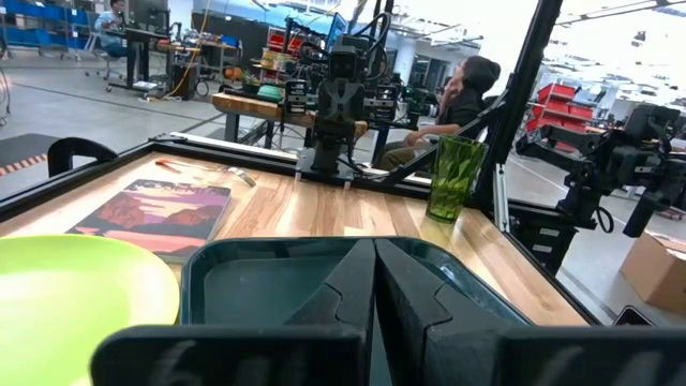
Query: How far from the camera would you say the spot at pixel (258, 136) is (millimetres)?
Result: Around 2513 mm.
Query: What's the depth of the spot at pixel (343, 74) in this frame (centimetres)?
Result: Approximately 58.1 cm.
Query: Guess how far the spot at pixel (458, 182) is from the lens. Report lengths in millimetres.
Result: About 665 mm from the camera.
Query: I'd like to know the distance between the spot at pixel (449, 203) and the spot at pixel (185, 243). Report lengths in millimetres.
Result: I'd say 475 mm.
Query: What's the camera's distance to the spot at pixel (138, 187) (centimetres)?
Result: I'd say 54.4 cm.
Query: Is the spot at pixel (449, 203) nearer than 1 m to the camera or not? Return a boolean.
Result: True
